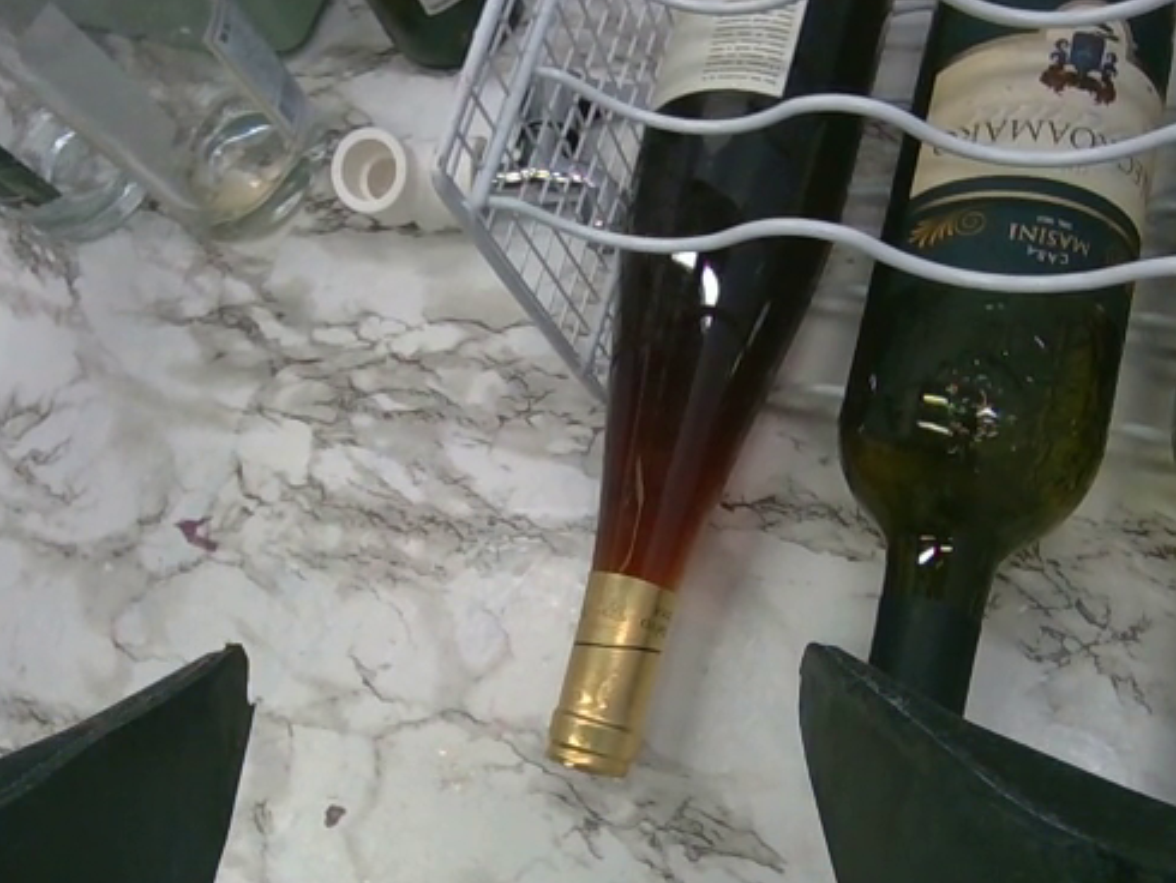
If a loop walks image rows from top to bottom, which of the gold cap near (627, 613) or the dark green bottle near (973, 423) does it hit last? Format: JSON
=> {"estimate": "the gold cap"}
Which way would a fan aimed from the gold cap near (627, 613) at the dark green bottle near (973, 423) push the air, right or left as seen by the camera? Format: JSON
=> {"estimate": "right"}
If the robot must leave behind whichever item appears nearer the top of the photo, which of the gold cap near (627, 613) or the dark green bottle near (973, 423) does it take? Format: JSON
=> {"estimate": "the gold cap"}
